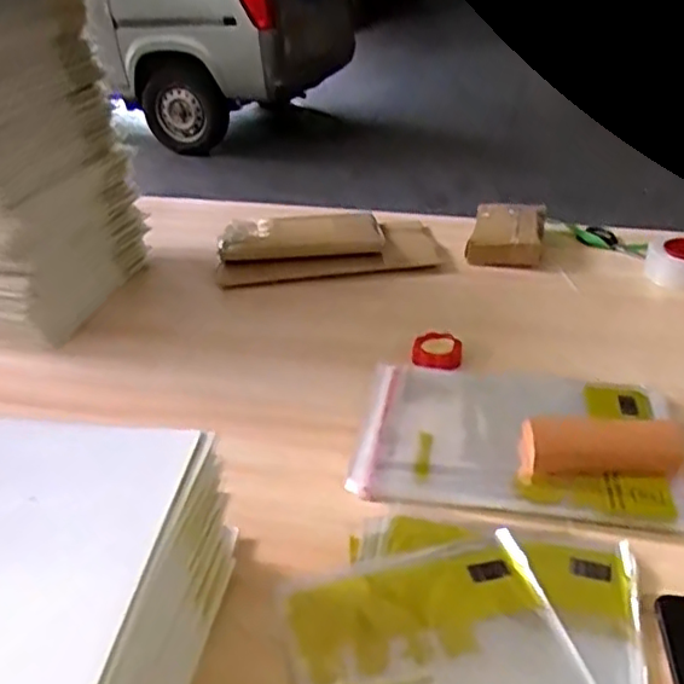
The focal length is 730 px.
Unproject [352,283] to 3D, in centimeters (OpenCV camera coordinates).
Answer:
(1.7, -9.5, 117.3)

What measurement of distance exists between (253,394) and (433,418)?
0.768 ft

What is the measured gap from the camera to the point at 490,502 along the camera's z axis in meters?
0.737

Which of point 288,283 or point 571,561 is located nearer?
point 571,561

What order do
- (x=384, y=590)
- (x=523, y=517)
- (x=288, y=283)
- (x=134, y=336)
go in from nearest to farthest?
(x=384, y=590) < (x=523, y=517) < (x=134, y=336) < (x=288, y=283)

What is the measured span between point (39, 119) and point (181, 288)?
30.6 cm

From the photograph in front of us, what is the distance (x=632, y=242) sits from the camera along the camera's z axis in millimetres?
1201

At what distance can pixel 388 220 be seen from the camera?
127.6 cm

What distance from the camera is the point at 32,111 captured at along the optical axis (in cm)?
92.2

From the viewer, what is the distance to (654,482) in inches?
28.51

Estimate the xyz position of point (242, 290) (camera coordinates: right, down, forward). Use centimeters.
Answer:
(-15.5, -8.0, 112.9)

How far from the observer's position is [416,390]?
882 millimetres

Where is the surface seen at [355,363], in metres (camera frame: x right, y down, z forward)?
(0.018, 0.028, 0.958)

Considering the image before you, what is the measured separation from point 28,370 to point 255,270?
37.5cm

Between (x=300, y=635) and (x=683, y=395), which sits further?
(x=683, y=395)

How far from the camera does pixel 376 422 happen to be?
2.733ft

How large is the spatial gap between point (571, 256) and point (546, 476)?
1.714 ft

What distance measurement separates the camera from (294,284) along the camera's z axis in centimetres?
115.9

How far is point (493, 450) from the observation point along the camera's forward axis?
31.87 inches

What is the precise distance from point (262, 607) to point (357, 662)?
14.3cm

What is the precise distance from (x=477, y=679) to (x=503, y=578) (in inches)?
3.97

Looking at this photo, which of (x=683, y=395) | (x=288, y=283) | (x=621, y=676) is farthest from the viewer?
(x=288, y=283)

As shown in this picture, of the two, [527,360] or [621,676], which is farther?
[527,360]
